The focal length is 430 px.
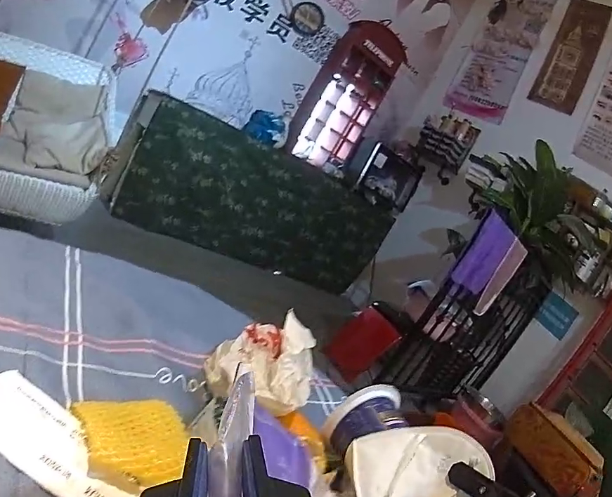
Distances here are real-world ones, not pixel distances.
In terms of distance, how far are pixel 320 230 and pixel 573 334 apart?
1752 mm

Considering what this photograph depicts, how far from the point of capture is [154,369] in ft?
1.267

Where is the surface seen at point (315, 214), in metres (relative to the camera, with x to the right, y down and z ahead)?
(0.063, -0.226, 2.870)

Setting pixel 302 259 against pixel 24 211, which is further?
pixel 302 259

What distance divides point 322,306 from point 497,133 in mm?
1801

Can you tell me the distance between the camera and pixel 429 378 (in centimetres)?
216.2

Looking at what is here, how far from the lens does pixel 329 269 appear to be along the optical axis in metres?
3.110

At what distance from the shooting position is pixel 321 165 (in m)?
3.151

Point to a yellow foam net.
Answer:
(129, 439)

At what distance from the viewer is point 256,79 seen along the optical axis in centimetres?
272.9

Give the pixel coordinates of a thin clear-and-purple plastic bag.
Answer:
(235,425)

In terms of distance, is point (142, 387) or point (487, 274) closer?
point (142, 387)

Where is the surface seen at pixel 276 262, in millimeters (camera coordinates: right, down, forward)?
(-194, 95, 2850)

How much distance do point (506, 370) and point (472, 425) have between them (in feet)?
1.817

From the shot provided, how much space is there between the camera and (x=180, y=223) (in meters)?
2.405

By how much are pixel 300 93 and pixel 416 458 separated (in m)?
2.911

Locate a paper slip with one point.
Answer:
(27, 425)

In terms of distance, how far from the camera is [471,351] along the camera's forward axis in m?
2.264

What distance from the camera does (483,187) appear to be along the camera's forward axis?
2.654 meters

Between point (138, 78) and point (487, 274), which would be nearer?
point (487, 274)
